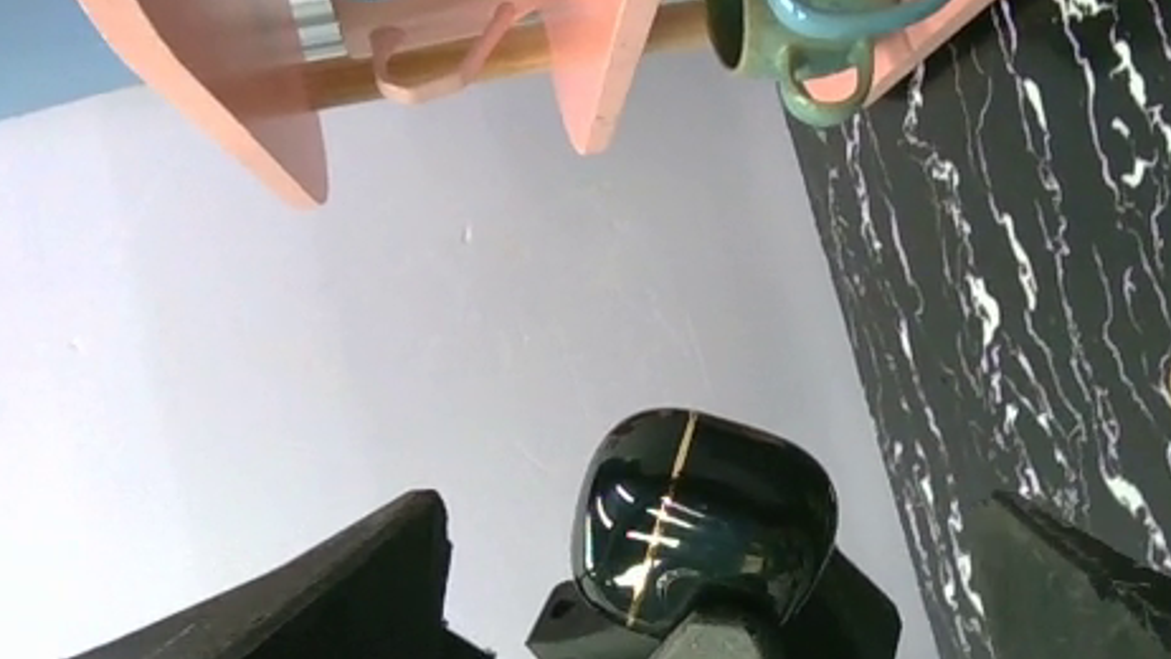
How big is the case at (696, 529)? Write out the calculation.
Real size ≈ 4.4 cm
Edge pixels: (578, 500), (826, 562)
Apparent size = sqrt((826 - 578)^2 + (562 - 500)^2) = 256 px
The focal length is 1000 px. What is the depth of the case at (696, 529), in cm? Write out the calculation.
Distance from the camera = focal length * real size / apparent size = 1000 * 4.4 / 256 = 17.2 cm
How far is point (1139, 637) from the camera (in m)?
0.090
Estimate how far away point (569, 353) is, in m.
0.802
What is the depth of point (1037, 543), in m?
0.119
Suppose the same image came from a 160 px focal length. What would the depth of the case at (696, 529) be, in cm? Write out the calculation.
Distance from the camera = focal length * real size / apparent size = 160 * 4.4 / 256 = 2.8 cm
